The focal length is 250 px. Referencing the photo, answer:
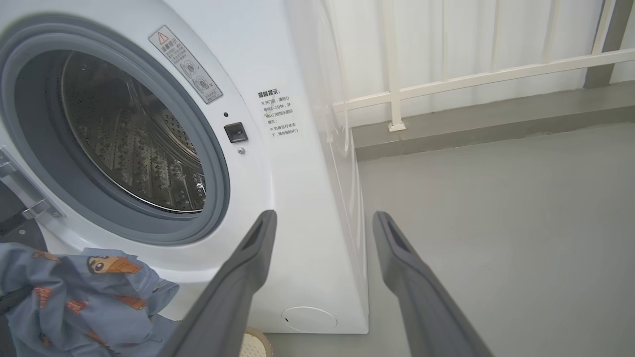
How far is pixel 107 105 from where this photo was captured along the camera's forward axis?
496mm

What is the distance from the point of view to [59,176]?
1.172 ft

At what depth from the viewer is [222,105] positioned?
25.4cm

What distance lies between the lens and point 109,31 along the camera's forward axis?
22.6 centimetres

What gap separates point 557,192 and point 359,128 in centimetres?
68.9

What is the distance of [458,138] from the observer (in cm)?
89.4

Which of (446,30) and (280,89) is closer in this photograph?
(280,89)

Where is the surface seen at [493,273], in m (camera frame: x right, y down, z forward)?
(0.375, 0.203, 0.495)

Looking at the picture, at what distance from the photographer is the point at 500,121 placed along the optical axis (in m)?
0.86

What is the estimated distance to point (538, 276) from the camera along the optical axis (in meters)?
0.46

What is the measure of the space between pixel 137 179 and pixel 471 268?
74.2cm

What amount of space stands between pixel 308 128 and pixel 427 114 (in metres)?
0.96

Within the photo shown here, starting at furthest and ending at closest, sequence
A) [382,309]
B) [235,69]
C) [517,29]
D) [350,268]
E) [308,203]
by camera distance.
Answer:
[517,29] → [382,309] → [350,268] → [308,203] → [235,69]

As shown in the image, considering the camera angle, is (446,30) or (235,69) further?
(446,30)

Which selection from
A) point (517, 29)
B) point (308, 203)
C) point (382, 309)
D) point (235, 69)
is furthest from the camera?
point (517, 29)

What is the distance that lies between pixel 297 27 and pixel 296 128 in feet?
0.29

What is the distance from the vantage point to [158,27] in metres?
0.22

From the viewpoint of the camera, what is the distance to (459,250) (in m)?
0.57

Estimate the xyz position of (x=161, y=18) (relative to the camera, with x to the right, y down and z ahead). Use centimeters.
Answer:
(-14.1, -14.6, 21.4)

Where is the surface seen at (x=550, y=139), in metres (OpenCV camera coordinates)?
(0.835, -0.137, 0.822)

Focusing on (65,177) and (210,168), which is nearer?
(210,168)

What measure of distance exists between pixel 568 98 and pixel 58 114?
4.826ft

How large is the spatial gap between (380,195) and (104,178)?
0.71 meters
